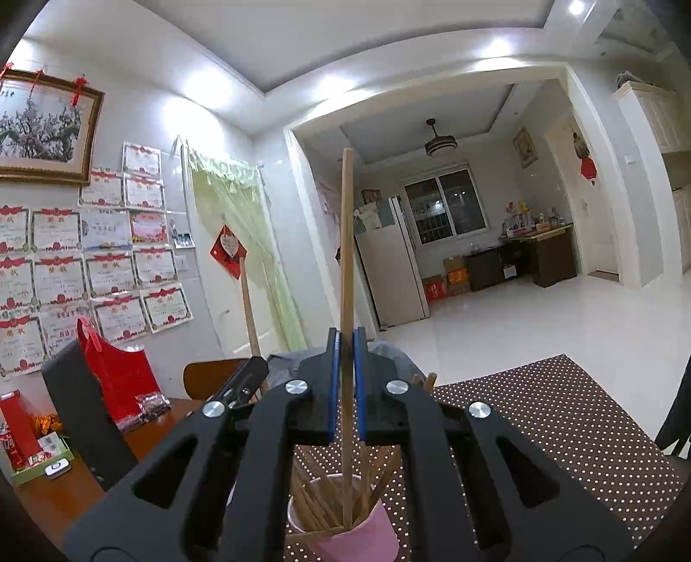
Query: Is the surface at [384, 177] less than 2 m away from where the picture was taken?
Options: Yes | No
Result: No
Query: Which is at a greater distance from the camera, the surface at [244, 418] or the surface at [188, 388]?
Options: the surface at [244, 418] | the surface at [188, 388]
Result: the surface at [188, 388]
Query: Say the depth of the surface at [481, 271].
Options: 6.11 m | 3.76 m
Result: 3.76 m
